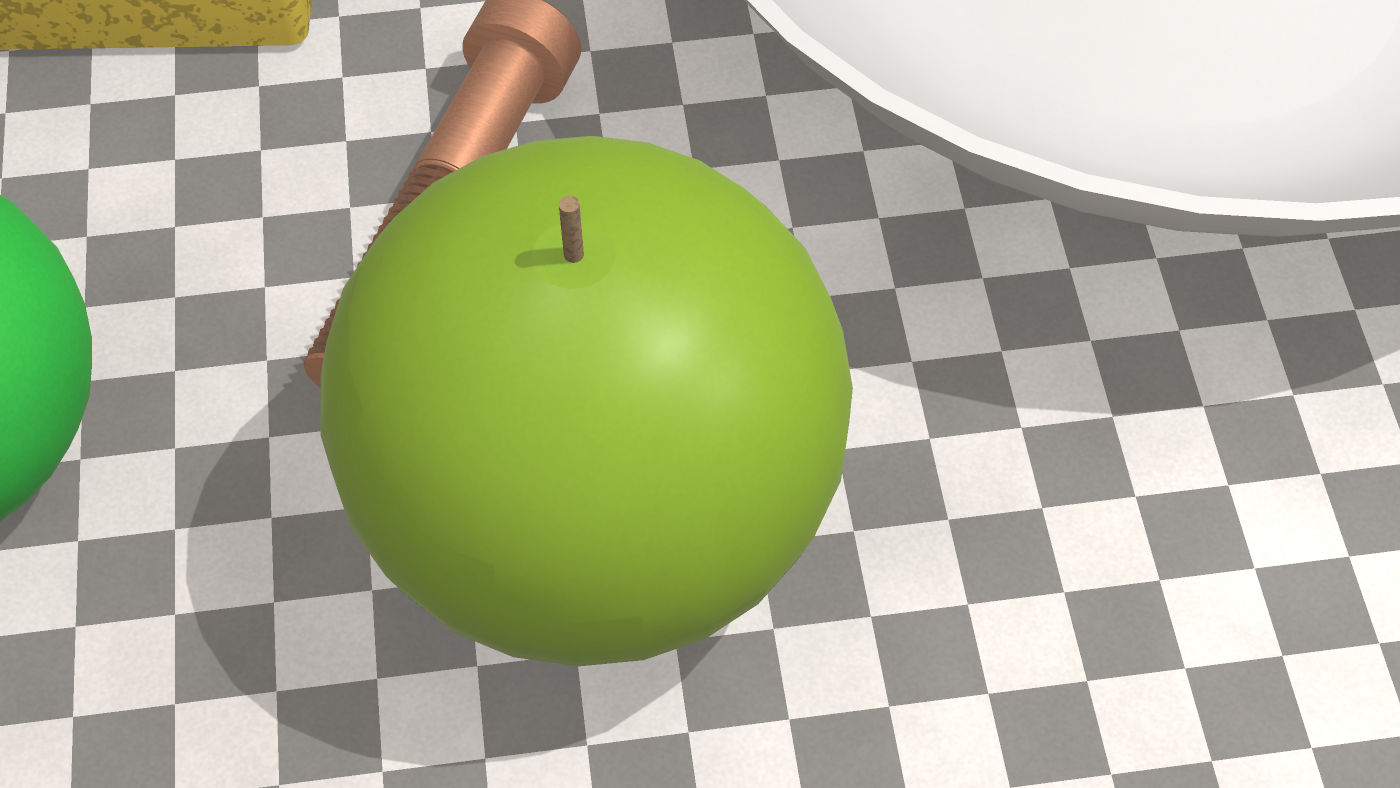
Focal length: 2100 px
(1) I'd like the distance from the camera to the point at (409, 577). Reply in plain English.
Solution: Looking through the camera, the point at (409, 577) is about 27.2 centimeters away.
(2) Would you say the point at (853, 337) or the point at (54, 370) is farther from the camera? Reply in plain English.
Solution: Of the point at (853, 337) and the point at (54, 370), the one with the larger depth is the point at (853, 337).
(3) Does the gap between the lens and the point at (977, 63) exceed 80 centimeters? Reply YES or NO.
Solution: NO
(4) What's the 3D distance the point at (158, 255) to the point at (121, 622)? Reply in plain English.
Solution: Measured in 3D, the distance from the point at (158, 255) to the point at (121, 622) is 6.7 centimeters.
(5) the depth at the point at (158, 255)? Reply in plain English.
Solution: Along the camera's viewing axis, the point at (158, 255) is 34.4 centimeters out.
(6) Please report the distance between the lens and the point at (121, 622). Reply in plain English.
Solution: Relative to the camera, the point at (121, 622) sits at a depth of 30.7 centimeters.
